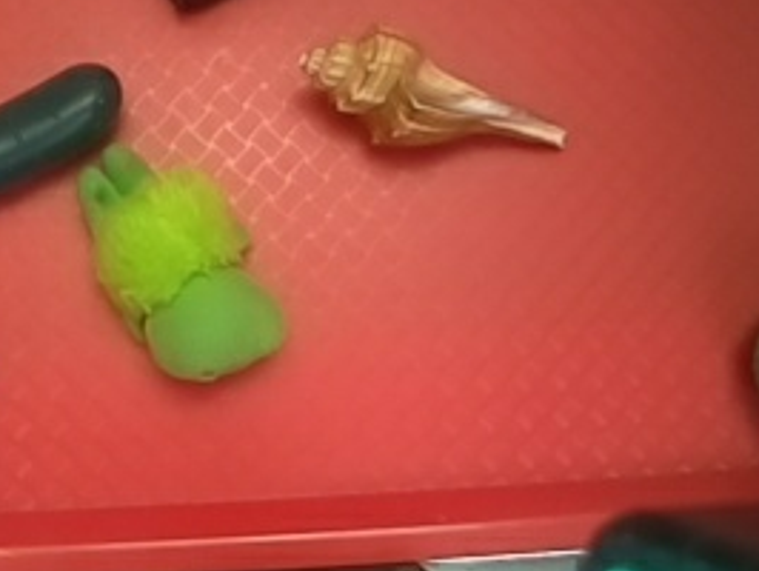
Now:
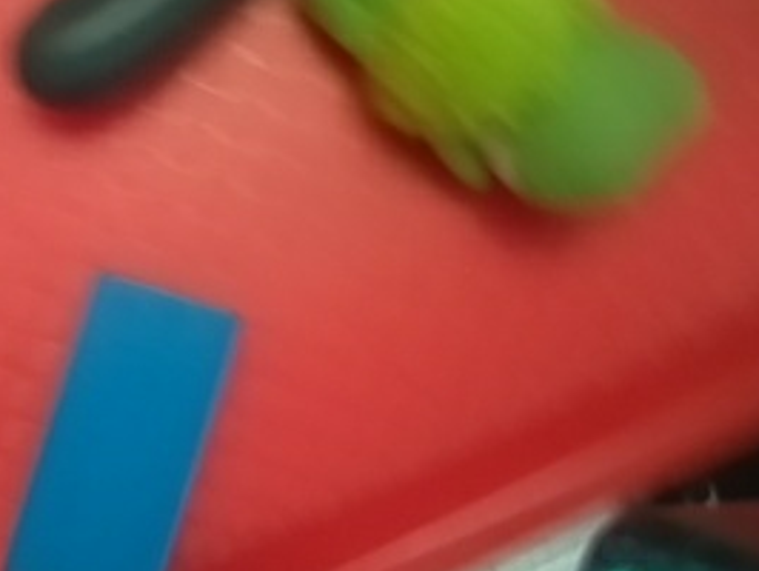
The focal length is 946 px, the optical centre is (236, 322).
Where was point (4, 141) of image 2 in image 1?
out of view
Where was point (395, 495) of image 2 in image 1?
[23, 511]
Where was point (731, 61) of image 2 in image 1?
[353, 320]
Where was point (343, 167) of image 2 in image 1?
[74, 299]
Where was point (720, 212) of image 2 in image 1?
[307, 414]
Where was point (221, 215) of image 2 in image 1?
out of view
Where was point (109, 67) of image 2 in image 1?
out of view
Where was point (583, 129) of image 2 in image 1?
[186, 328]
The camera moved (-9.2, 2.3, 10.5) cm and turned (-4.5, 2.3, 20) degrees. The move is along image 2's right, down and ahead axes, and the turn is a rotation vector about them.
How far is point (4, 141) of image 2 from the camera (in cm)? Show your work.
In image 1: out of view, so can't triangulate
Depth by eye: about 19.9 cm
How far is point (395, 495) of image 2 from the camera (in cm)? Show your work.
In image 1: (23, 511)
Lens distortion: small
With the camera's turn undone = (23, 511) rotated by (4.5, -2.3, -20) degrees = (52, 505)
Disparity in x = 52 - 395 = -343 px
Pixels from centre = 52 - 236 = -184 px
Depth = (focal length * move right - pixels from centre * move ahead) / disparity = (946 * (-9.2) - (-184) * 10.5) / (-343) = (-8703.2 - (-1932)) / (-343) = -6771.2 / (-343) = 19.7 cm
